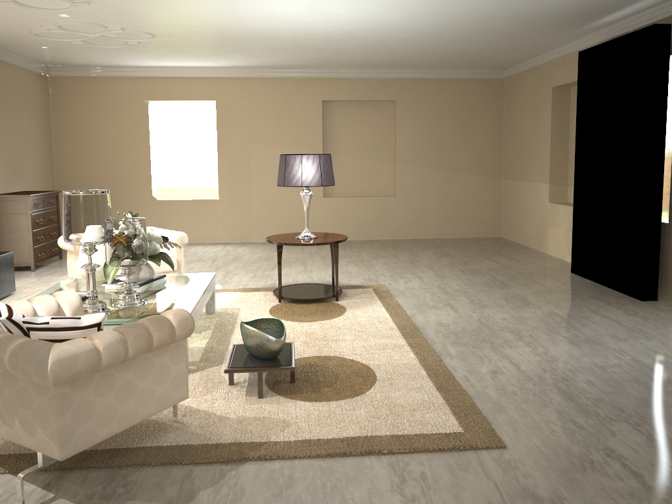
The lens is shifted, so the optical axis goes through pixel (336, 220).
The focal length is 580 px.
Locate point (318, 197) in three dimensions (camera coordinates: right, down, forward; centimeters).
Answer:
(-24, -33, 811)

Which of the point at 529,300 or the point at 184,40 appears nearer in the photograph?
the point at 529,300

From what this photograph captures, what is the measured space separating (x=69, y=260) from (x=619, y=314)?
14.1 feet

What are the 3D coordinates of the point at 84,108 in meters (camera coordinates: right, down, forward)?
(-3.34, -1.49, 7.73)

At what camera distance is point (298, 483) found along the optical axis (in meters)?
2.08

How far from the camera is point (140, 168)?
7881 mm

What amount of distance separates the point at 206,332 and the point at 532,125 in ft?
16.8

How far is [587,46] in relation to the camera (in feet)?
19.1

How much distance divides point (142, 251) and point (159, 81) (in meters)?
5.04

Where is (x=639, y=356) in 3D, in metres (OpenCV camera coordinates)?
(1.75, 0.78, 3.35)

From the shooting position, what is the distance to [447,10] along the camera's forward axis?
4837 millimetres

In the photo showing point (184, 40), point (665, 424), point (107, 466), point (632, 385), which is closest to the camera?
point (107, 466)

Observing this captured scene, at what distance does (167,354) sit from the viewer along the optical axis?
232 cm

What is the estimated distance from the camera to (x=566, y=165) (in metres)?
6.82

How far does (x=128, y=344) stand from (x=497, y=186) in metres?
6.99

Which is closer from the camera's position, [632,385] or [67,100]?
[632,385]

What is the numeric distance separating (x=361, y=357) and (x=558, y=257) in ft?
13.4

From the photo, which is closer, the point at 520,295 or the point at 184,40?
the point at 520,295

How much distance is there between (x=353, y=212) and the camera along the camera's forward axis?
26.8ft

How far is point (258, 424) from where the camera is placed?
251 centimetres

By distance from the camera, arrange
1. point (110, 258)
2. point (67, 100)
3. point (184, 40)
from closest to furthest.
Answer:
1. point (110, 258)
2. point (184, 40)
3. point (67, 100)

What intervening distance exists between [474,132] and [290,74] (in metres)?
2.70

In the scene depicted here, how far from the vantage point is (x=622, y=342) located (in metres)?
3.60
